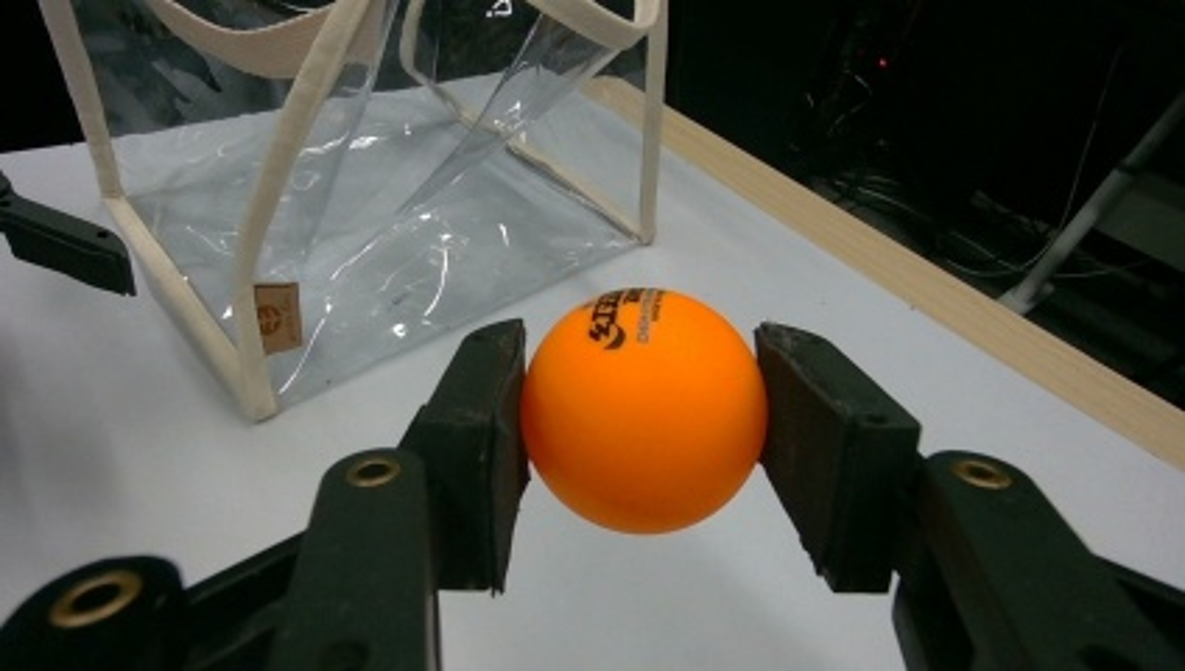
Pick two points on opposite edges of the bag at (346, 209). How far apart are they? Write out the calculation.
True span ≈ 31.5 cm
Edge pixels: (110, 209), (652, 209)
Span in pixels = 652 - 110 = 542 px
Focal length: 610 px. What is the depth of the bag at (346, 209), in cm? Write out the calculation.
Depth = focal length · true span / span in pixels = 610 · 31.5 / 542 = 35.5 cm
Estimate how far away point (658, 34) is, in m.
0.307
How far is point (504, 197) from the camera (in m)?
0.410
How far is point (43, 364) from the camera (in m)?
0.267
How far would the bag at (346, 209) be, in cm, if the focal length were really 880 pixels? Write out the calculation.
Depth = focal length · true span / span in pixels = 880 · 31.5 / 542 = 51.1 cm
